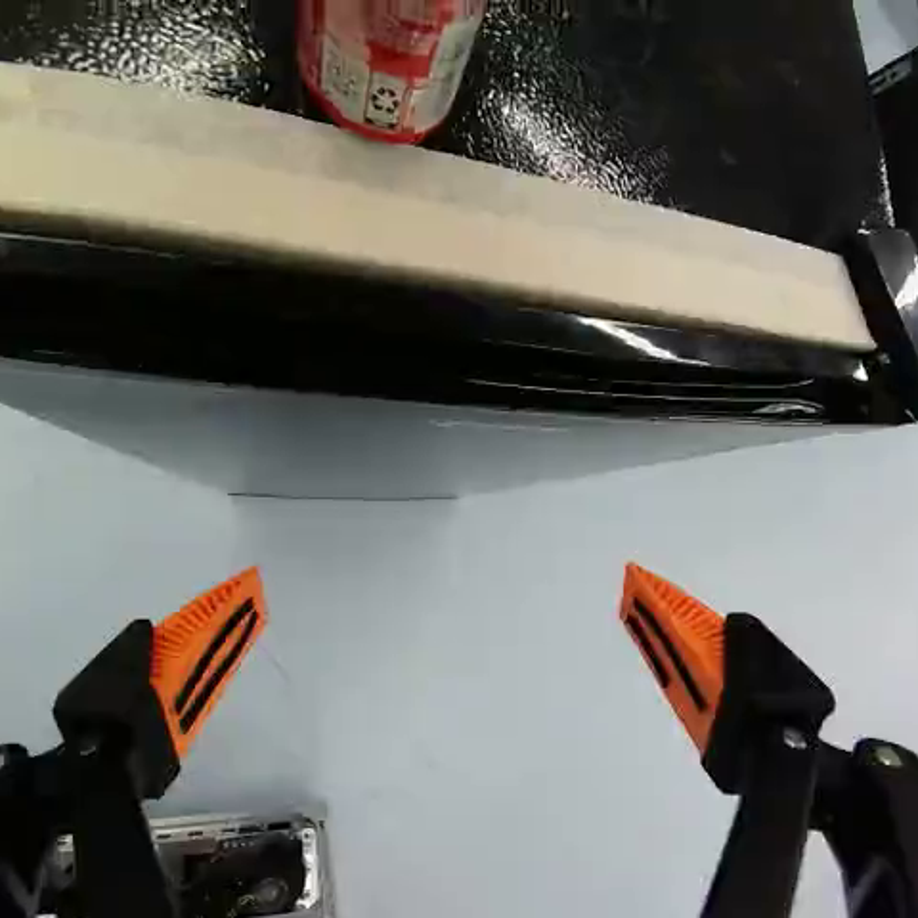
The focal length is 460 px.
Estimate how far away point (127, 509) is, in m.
0.803
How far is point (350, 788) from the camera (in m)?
0.880
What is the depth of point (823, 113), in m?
0.252
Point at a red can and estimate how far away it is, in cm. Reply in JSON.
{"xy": [389, 58], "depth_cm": 13.3}
